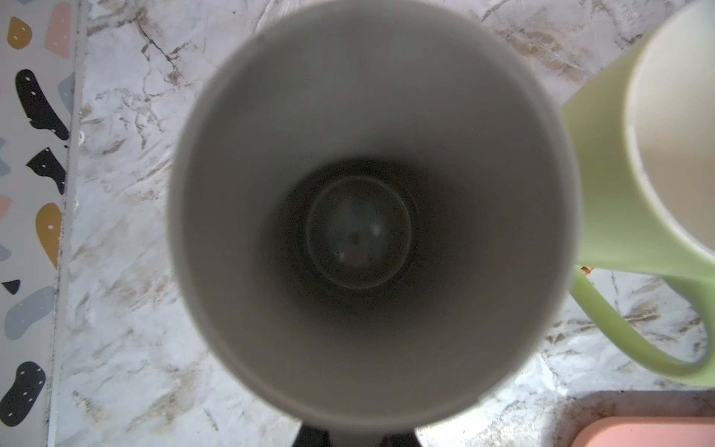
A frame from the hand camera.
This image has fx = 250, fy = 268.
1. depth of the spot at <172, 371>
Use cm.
About 19.2 cm.
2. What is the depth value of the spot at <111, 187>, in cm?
About 20.4 cm from the camera.
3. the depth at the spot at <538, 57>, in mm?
Depth: 186 mm.
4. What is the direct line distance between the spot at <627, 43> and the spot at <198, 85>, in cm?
Looks like 32.5 cm.
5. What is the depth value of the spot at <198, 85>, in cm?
That's 20.4 cm.
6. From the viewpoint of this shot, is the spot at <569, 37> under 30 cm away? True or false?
true
